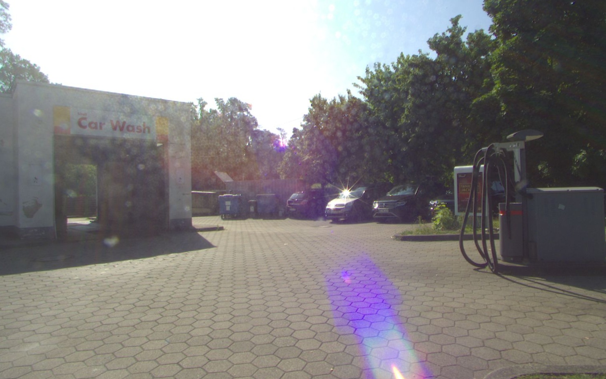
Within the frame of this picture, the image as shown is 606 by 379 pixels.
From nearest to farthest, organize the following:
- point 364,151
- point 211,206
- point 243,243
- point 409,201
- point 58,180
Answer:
point 243,243 < point 58,180 < point 409,201 < point 364,151 < point 211,206

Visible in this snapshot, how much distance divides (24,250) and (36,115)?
4172mm

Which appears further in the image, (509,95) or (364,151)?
(364,151)

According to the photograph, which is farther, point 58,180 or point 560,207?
point 58,180

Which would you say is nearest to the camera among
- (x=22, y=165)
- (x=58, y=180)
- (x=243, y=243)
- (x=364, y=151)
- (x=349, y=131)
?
(x=243, y=243)

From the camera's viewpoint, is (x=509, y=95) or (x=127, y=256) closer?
(x=127, y=256)

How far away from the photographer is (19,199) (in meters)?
11.7

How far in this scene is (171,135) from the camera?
14.2 metres

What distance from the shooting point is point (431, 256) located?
7809 mm

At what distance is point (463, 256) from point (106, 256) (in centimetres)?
752

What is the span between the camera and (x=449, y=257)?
7.59 meters

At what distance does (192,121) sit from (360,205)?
857 cm

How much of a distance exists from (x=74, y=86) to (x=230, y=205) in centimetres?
1183

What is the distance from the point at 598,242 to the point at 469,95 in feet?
43.1

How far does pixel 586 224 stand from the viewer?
19.3ft

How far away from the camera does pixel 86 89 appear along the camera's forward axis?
40.9 feet

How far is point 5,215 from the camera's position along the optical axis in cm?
1278

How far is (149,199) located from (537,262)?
13139 mm

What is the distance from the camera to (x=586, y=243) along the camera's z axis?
19.2 feet

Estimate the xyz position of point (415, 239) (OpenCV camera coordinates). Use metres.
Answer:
(2.83, 1.21, 9.84)

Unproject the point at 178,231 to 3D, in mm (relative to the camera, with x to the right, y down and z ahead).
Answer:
(-4247, 1388, 13440)

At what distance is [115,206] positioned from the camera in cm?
2163

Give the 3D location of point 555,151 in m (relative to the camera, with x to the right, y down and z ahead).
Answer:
(9.75, -1.41, 14.95)
